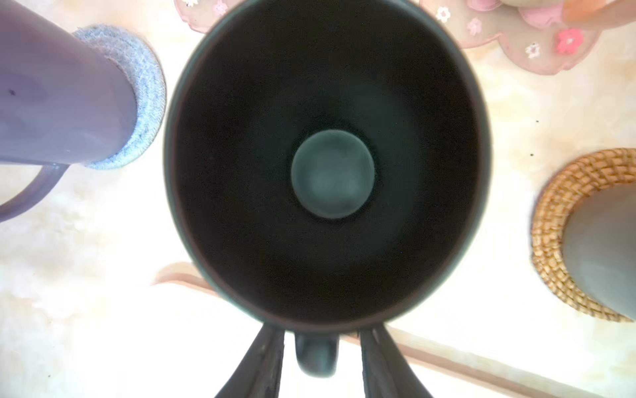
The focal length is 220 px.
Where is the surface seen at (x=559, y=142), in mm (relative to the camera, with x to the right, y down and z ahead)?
(166, -31, 155)

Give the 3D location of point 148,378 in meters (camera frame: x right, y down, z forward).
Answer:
(-0.142, 0.146, 0.185)

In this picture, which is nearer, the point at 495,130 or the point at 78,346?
the point at 495,130

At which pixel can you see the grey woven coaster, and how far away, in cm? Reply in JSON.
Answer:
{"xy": [144, 103], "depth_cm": 17.7}

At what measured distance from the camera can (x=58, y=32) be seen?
0.435 feet

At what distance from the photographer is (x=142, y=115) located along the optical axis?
0.585ft

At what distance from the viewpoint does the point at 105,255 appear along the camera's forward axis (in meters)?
0.19

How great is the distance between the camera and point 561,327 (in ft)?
0.52

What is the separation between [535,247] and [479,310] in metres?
0.06

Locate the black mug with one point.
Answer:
(323, 173)

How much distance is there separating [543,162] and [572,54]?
0.228 feet

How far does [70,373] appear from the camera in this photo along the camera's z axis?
7.64 inches

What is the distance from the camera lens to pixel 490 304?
161mm

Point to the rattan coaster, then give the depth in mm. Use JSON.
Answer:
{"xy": [547, 241], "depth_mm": 153}

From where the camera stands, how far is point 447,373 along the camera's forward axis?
0.16 meters

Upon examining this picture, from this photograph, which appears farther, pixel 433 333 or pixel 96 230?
pixel 96 230

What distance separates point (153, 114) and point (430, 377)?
283 mm

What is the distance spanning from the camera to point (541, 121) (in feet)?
0.51

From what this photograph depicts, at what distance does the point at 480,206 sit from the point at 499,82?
0.497 feet

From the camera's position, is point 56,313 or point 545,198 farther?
point 56,313

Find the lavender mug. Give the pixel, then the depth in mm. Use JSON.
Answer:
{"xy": [62, 97], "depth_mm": 133}
